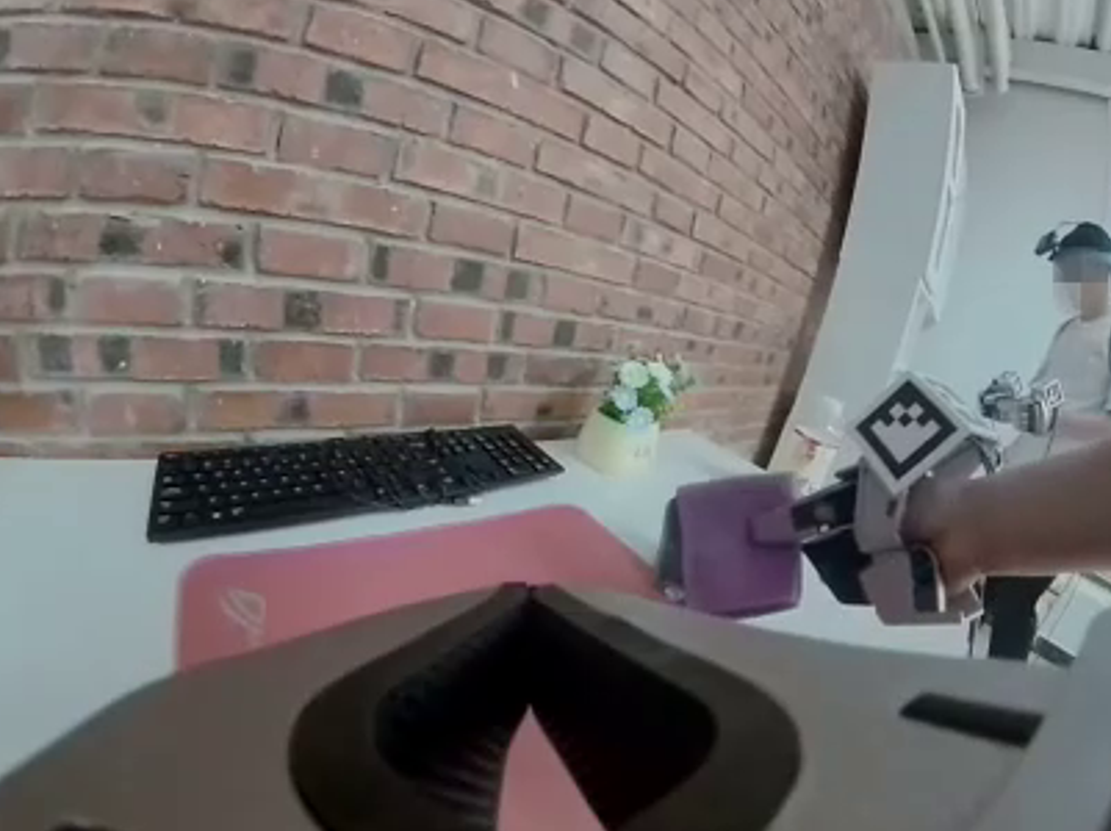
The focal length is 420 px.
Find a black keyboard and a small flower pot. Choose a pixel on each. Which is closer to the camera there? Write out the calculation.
Black keyboard: at (270, 483), depth ~ 35.5 cm
Small flower pot: at (616, 450), depth ~ 58.6 cm
Depths: 35.5 < 58.6
Closer to the camera: black keyboard
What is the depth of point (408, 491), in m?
0.406
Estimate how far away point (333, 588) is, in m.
0.288
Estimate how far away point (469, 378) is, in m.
0.572
